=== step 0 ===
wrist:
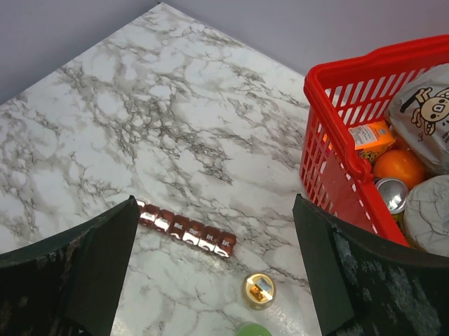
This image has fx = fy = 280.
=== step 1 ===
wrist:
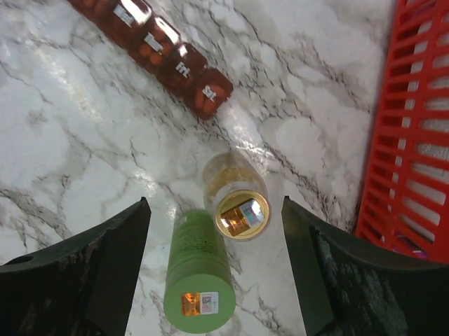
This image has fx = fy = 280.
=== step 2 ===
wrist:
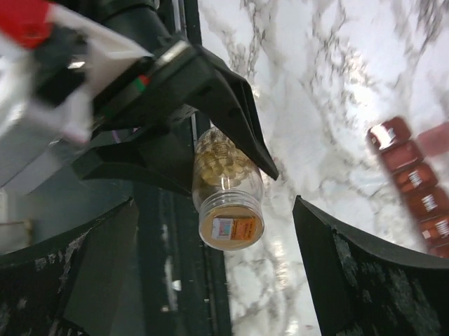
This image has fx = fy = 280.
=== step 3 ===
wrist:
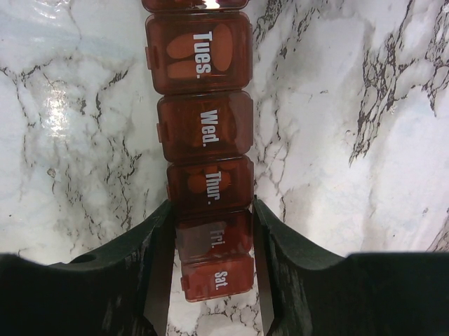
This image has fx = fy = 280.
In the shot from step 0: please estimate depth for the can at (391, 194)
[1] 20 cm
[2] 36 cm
2
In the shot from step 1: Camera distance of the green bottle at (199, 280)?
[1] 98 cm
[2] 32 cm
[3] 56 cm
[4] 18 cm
4
